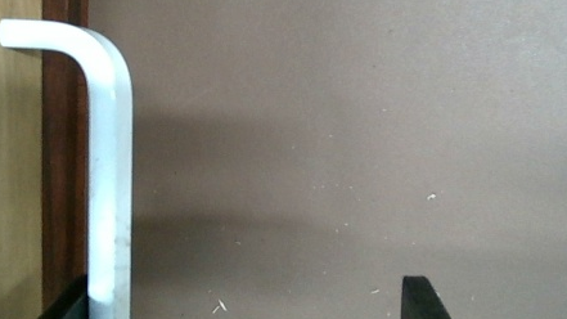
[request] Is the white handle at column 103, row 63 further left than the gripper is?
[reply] Yes.
